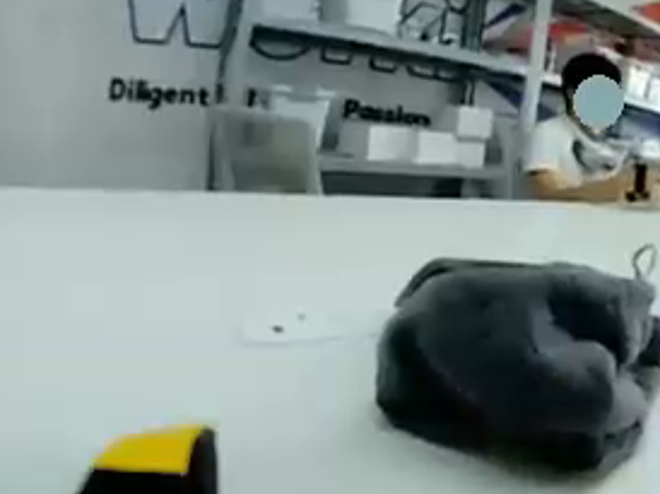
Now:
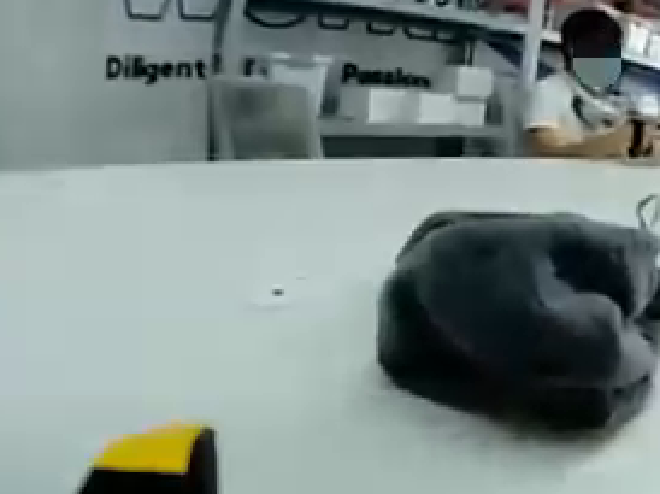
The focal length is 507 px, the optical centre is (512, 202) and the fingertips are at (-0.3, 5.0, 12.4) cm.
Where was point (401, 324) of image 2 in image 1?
[401, 368]
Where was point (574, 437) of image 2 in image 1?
[567, 479]
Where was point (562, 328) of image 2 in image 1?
[558, 377]
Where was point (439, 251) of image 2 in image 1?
[439, 300]
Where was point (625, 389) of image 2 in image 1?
[616, 434]
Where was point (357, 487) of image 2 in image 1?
out of view
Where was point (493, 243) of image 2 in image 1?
[493, 292]
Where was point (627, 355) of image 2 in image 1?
[619, 402]
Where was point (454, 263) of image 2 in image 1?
[453, 312]
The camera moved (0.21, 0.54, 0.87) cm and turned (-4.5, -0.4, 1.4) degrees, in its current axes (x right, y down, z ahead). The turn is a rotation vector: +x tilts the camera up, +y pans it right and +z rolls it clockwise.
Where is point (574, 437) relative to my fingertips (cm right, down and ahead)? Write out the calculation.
Same point in image 1: (567, 479)
Lens distortion: too large to triangulate
Depth by eye ≈ 25.2 cm
Right of the camera ≈ 3.3 cm
Down from the camera ≈ 12.7 cm
Offset = (right, down, depth) - fingertips = (3.3, 12.7, 25.2) - (-0.3, 5.0, 12.4) = (3.6, 7.7, 12.8) cm
Would the fingertips close on that exact spot? no
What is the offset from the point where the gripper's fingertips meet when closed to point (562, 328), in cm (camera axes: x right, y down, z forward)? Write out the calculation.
Same point in image 1: (558, 377)
Lens distortion: small
Corrected for the turn = (558, 377) rotated by (4.5, 0.4, -1.4) degrees = (564, 332)
Disparity in y = 332 - 328 = 4 px, too small to triangulate
Depth by eye ≈ 24.2 cm
Right of the camera ≈ 2.4 cm
Down from the camera ≈ 6.2 cm
Offset = (right, down, depth) - fingertips = (2.4, 6.2, 24.2) - (-0.3, 5.0, 12.4) = (2.7, 1.2, 11.8) cm
Would the fingertips close on that exact spot? no
